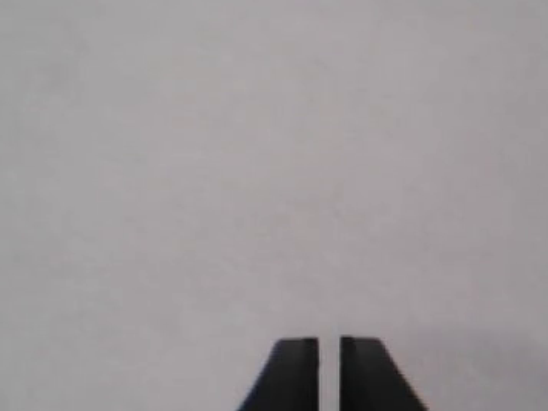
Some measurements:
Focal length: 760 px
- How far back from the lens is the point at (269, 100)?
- Roughly 28.6 cm.
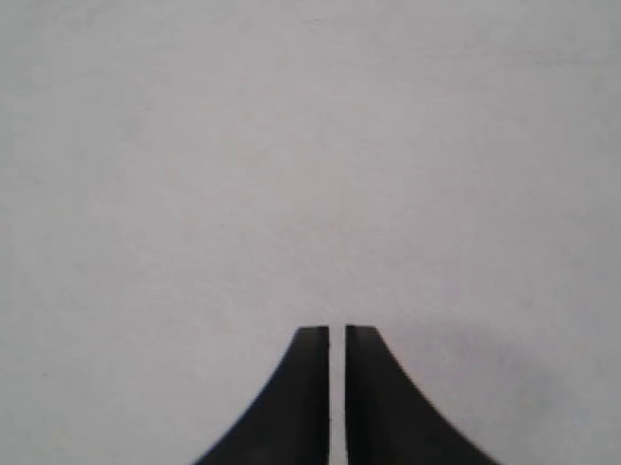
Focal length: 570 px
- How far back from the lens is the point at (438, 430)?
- Roughly 7.8 cm.
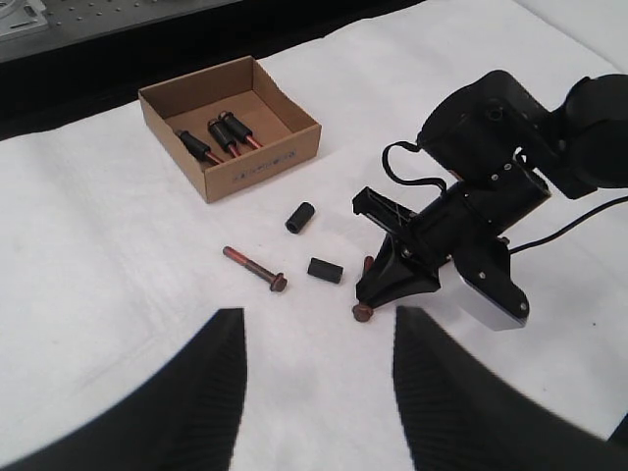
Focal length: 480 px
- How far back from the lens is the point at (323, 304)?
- Roughly 47.9 cm.
